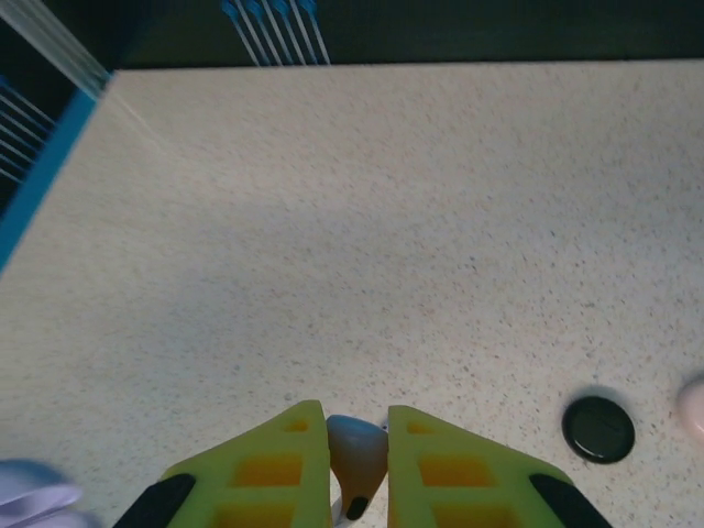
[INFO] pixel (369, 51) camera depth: 541 mm
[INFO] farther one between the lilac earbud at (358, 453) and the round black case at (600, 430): the round black case
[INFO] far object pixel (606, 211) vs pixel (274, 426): pixel (606, 211)
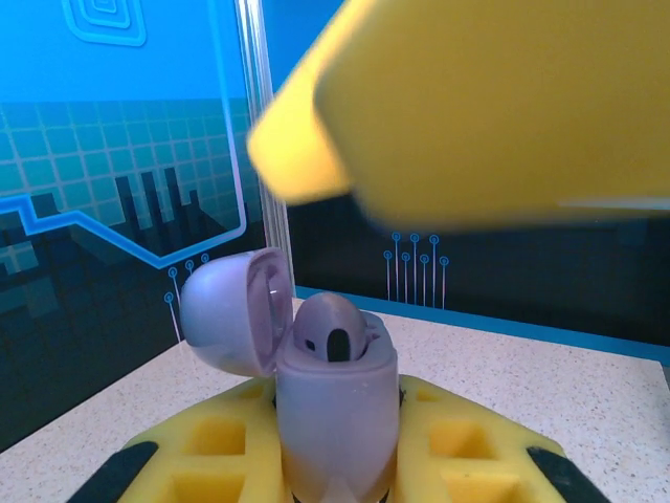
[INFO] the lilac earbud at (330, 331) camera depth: 63 mm
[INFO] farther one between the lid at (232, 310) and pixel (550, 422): pixel (550, 422)
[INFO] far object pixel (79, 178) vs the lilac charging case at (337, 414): pixel (79, 178)
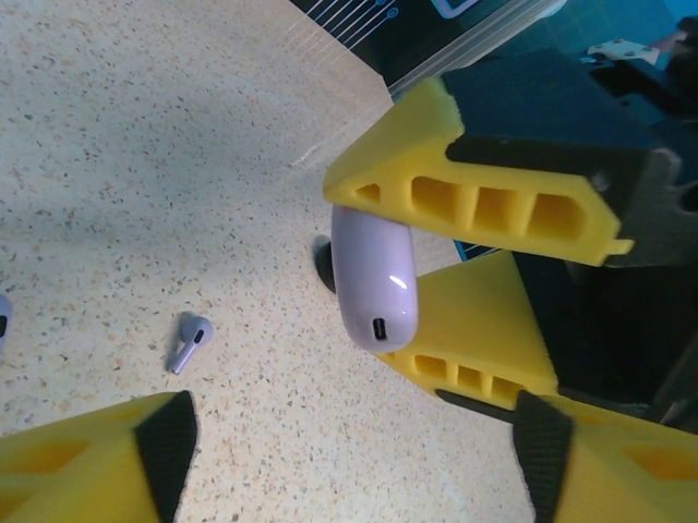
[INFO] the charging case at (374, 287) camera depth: 101 mm
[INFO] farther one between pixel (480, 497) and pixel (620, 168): pixel (480, 497)
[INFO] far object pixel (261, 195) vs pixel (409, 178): pixel (261, 195)
